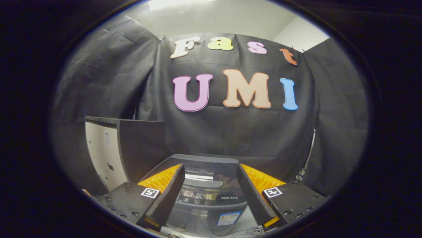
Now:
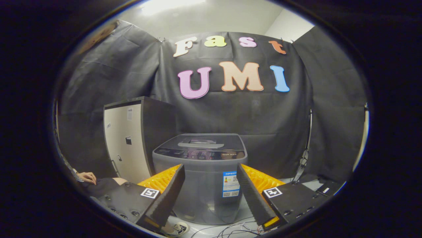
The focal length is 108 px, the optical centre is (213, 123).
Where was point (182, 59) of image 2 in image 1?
[180, 62]
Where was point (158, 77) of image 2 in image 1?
[151, 81]
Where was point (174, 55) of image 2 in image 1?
[171, 55]
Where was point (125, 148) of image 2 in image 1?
[109, 172]
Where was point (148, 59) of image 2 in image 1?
[142, 58]
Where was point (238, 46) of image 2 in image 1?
[247, 51]
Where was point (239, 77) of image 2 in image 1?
[245, 90]
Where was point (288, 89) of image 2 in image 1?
[296, 107]
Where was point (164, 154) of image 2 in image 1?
hidden
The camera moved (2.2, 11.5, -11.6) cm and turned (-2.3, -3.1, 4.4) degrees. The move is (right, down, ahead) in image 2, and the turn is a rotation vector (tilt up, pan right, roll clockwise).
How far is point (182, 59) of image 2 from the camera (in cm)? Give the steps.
Same point in image 1: (180, 62)
Lens distortion: too large to triangulate
Depth ≈ 81.1 cm
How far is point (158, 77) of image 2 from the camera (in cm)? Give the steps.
Same point in image 1: (151, 81)
Lens distortion: too large to triangulate
Depth ≈ 82.8 cm
